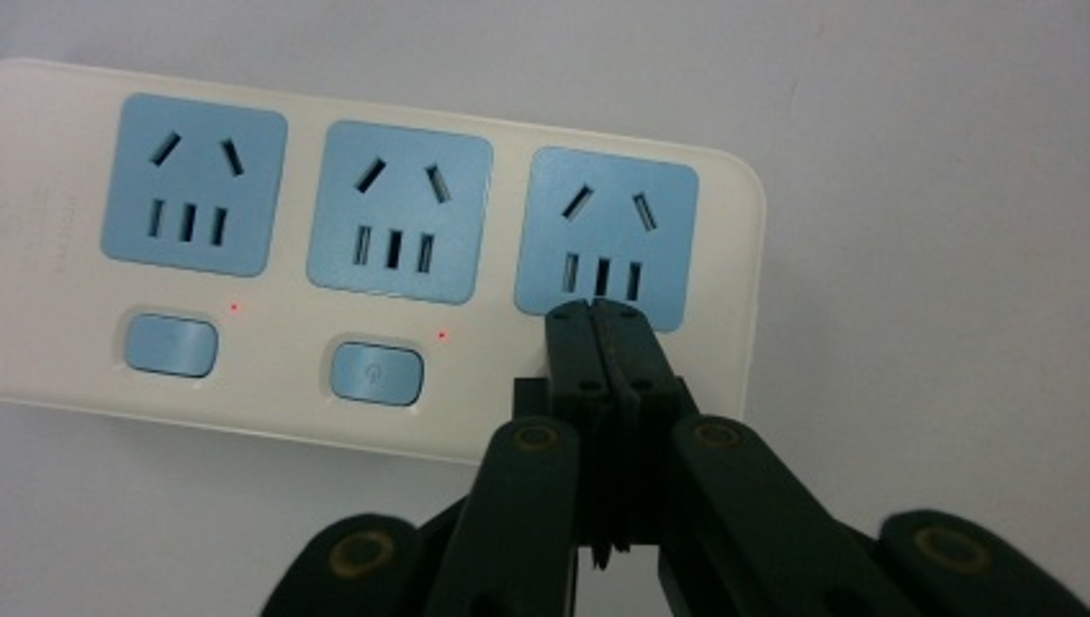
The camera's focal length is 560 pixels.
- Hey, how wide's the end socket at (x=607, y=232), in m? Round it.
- For the end socket at (x=607, y=232), the width is 0.03 m.
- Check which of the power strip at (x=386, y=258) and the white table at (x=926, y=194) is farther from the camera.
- Looking at the power strip at (x=386, y=258) and the white table at (x=926, y=194), the one further back is the white table.
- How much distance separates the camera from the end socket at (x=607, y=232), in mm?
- The end socket at (x=607, y=232) is at a depth of 112 mm.
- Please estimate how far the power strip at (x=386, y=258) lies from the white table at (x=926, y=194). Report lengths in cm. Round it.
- distance from the power strip at (x=386, y=258) to the white table at (x=926, y=194) is roughly 14 cm
